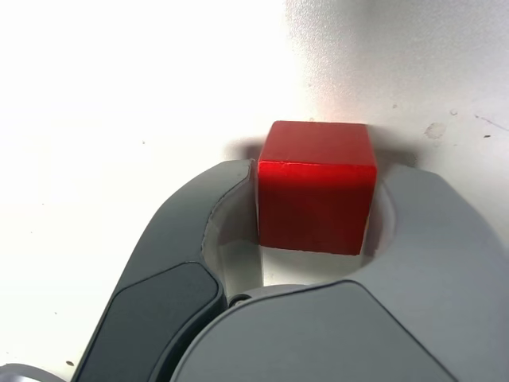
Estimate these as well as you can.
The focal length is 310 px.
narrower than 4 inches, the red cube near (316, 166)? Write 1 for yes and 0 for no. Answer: 1
